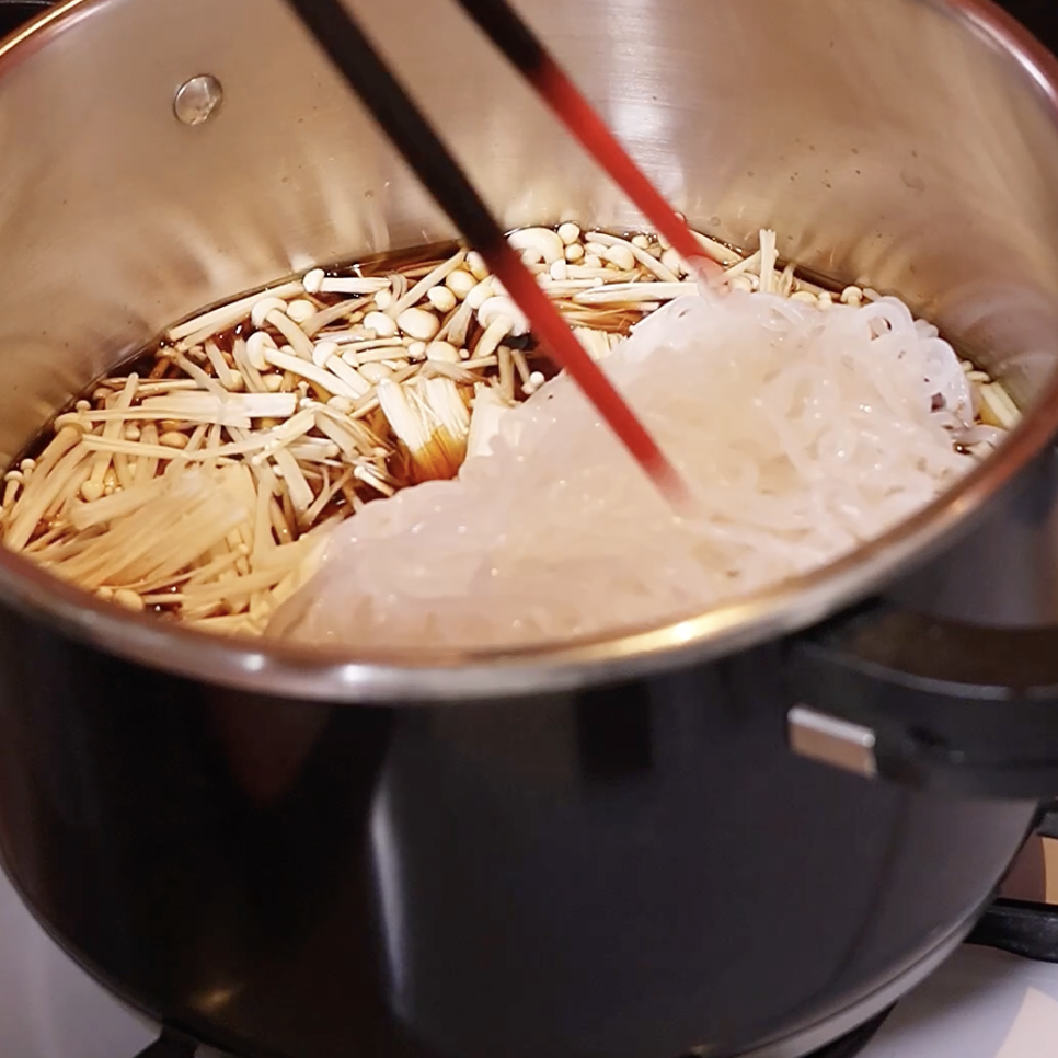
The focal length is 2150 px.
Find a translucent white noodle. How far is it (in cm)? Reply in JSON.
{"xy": [593, 516], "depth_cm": 40.5}
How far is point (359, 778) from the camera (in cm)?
32.2
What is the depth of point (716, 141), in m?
0.508
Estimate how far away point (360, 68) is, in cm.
34.0
